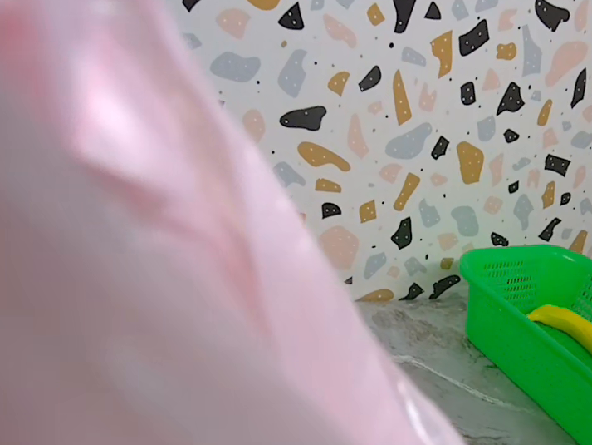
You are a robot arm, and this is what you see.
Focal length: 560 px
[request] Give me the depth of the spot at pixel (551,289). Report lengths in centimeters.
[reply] 77.0 cm
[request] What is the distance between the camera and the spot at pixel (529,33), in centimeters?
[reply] 69.0 cm
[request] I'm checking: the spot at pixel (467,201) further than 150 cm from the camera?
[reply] no
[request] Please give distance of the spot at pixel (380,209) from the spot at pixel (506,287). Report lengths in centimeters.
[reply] 20.5 cm
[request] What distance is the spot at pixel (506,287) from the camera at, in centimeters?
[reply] 73.8 cm
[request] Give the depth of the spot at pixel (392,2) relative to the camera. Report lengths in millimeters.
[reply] 623 mm
